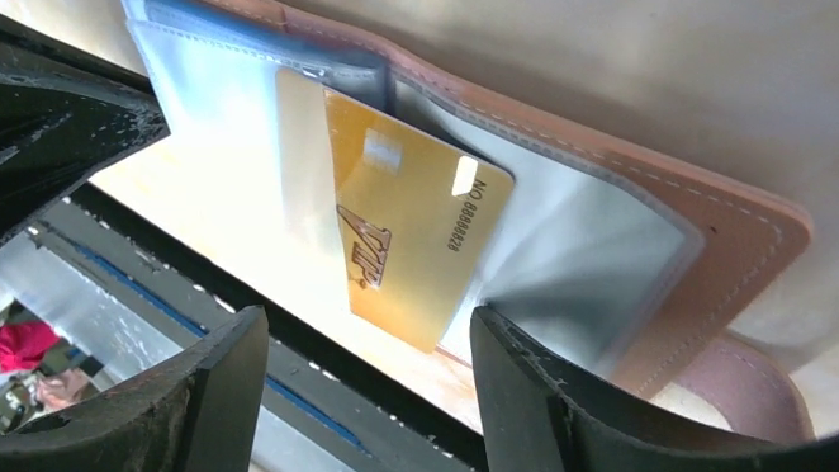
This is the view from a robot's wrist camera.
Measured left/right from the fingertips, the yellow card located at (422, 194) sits 1.2 centimetres to the right.
